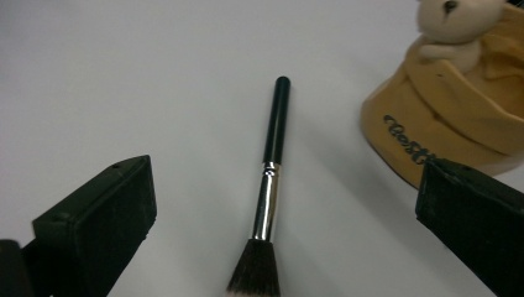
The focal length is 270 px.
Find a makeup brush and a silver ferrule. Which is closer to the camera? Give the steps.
Makeup brush: pixel (253, 281), depth ≈ 12.3 cm
Silver ferrule: pixel (266, 207), depth ≈ 15.0 cm
Compare the depths: 12.3 < 15.0
Closer: makeup brush
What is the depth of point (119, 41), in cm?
22.7
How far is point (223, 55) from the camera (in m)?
0.222
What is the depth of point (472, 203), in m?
0.070
